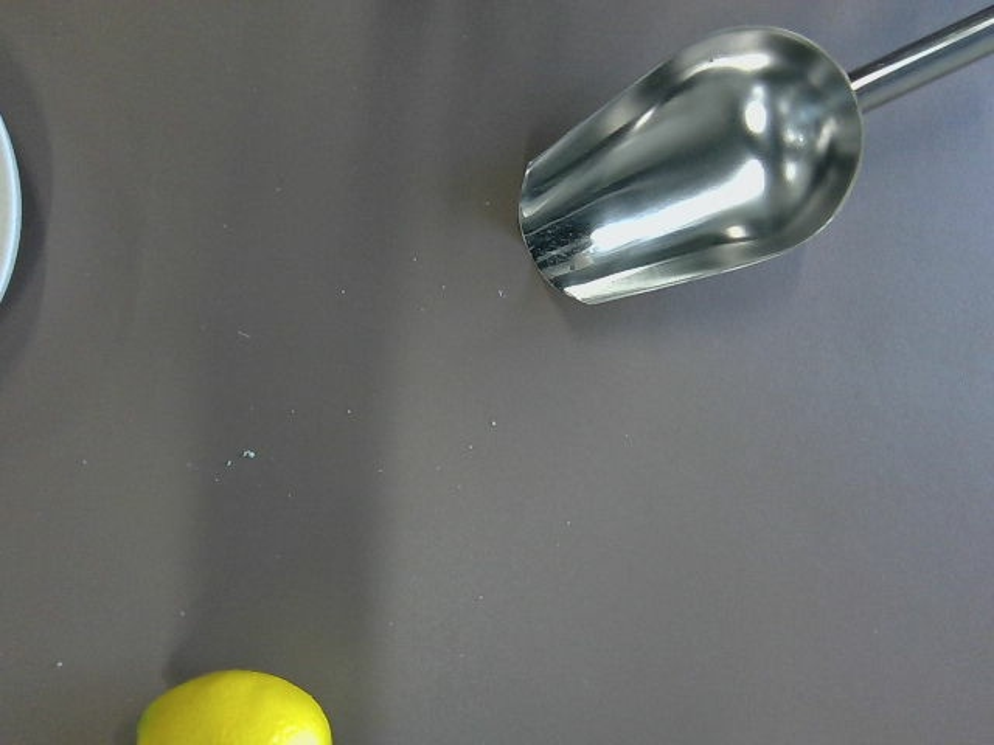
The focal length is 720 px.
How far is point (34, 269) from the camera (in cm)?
34.0
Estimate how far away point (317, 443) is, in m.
0.35
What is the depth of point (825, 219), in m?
0.31
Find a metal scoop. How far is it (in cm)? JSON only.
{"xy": [698, 163], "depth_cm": 31.6}
